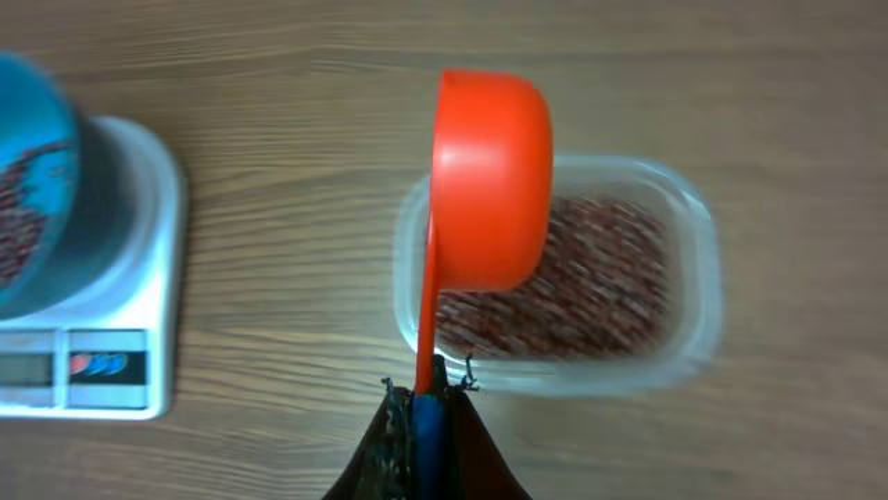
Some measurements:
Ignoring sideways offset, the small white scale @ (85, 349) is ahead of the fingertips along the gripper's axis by 18.4cm.
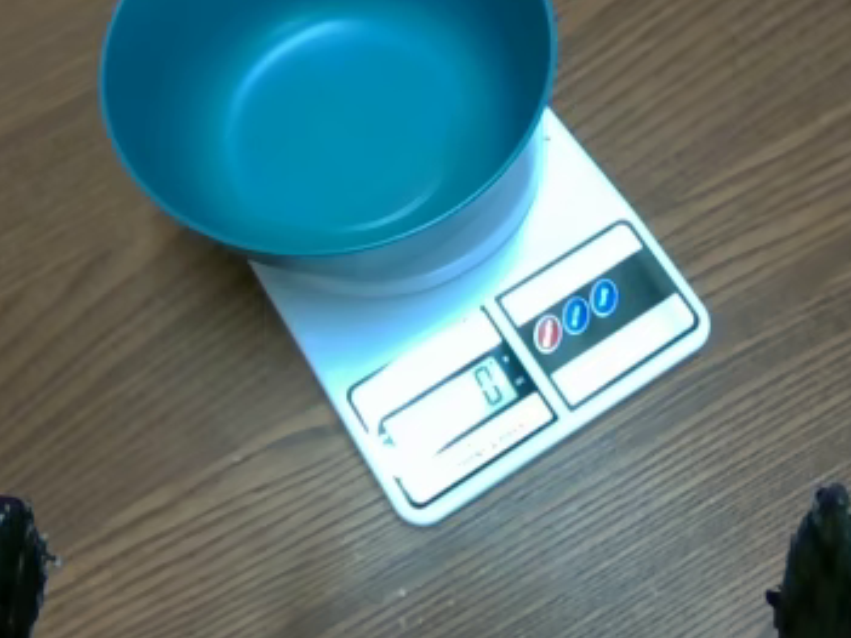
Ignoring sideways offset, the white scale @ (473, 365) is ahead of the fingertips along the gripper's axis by 20.3cm.
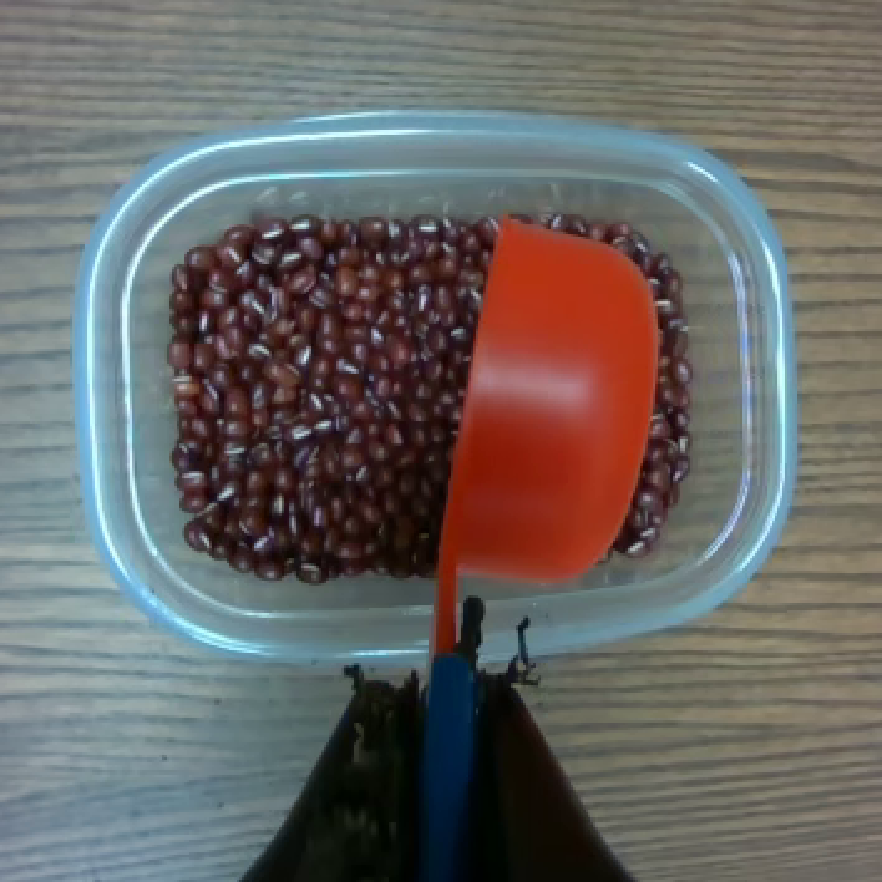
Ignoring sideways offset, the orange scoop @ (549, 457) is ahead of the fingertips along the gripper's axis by 5.7cm.
